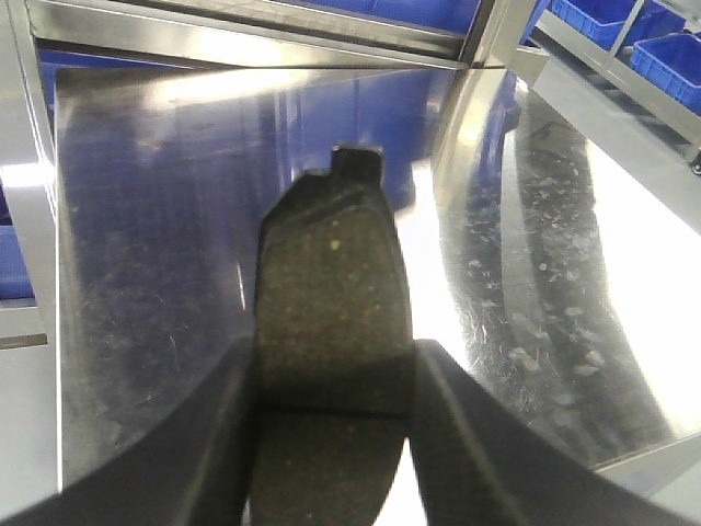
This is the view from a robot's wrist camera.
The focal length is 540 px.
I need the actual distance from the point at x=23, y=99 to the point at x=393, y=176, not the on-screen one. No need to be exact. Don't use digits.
Forty centimetres.
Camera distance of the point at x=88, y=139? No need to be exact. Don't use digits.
Fifty centimetres.
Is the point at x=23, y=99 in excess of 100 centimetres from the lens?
No.
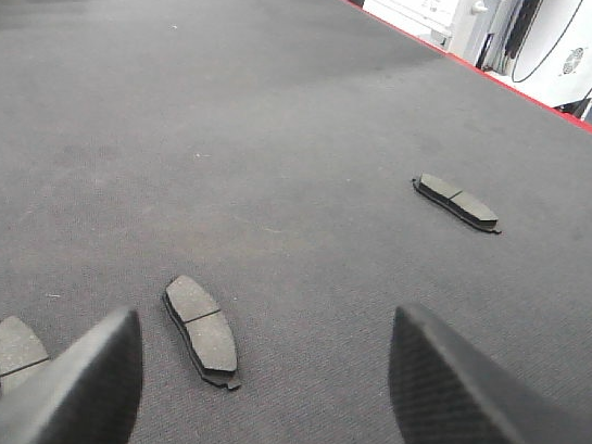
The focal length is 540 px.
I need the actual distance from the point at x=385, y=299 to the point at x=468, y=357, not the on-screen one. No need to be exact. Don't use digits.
Forty centimetres.
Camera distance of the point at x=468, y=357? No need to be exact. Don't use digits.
Ten centimetres.
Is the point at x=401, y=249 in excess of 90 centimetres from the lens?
No.
